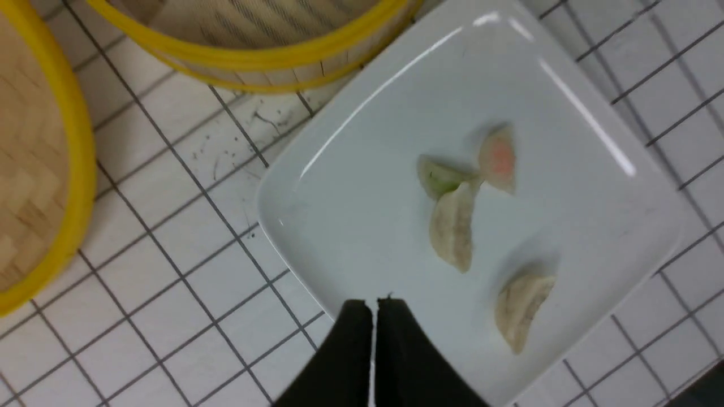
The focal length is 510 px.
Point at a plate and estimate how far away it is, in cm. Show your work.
Position in the image: (476, 72)
Opposite edges: (354, 79), (583, 336)
Size in pixels = sqrt((583 - 354)^2 + (336 - 79)^2) = 344 px
Real size: about 23.8 cm
Distance from the camera = focal length * real size / size in pixels = 510 * 23.8 / 344 = 35.3 cm
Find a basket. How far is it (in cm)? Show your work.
Position in the image: (46, 134)
Opposite edges: (47, 29), (47, 282)
Size in pixels = 282 - 29 = 253 px
Real size: about 15.9 cm
Distance from the camera = focal length * real size / size in pixels = 510 * 15.9 / 253 = 32.1 cm
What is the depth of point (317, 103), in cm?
36.3
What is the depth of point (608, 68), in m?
0.370
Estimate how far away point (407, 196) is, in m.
0.360
